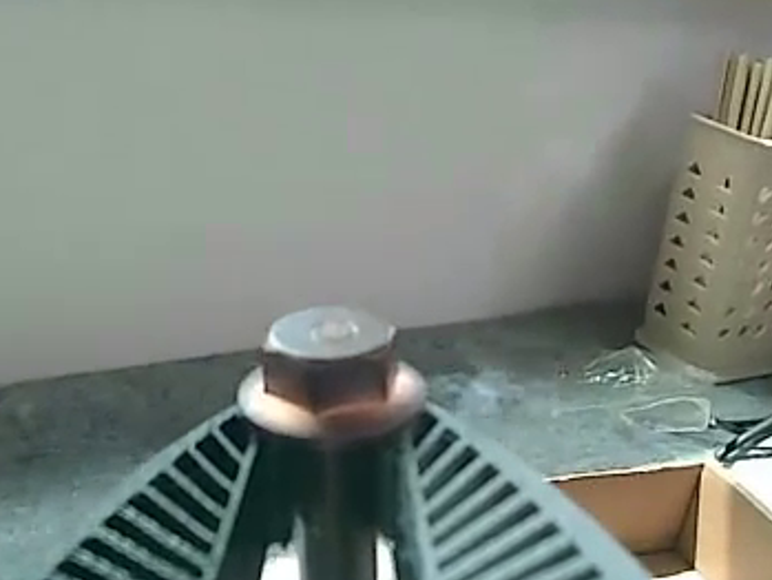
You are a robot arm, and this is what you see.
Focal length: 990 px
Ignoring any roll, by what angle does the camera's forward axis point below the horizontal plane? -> Approx. 24 degrees
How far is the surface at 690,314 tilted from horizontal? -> Approx. 88 degrees
